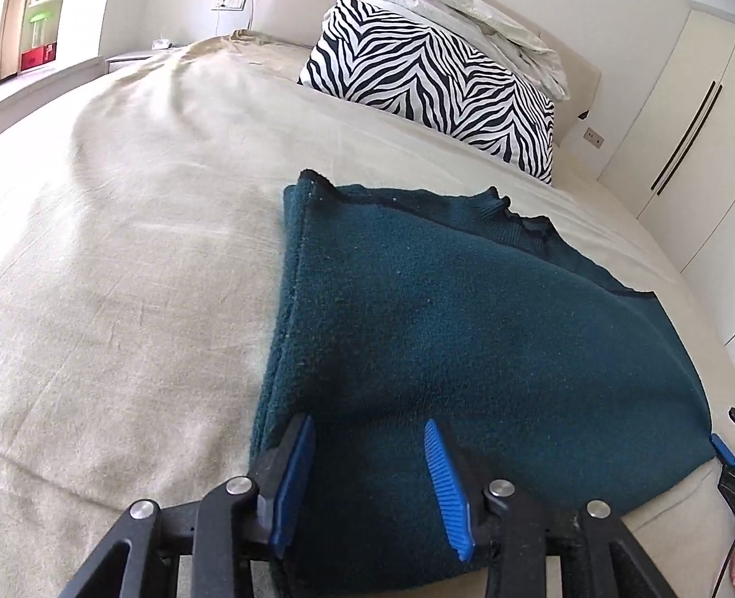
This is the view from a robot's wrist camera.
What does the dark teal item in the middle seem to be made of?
Soft, fleecy fabric
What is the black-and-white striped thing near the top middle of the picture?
It is a pillow with a zebra-stripe pattern.
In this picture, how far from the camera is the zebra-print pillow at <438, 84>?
23.1 inches
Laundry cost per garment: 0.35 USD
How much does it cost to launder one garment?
Laundering one garment costs 0.35 USD.
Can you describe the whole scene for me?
A dark teal garment lies folded on a bed with a beige sheet, and black gripper jaws with blue pads reach in from the bottom edge. A zebra-print pillow and some crumpled pale fabric are at the far end of the bed. White cupboard doors with long dark handles stand on the right.
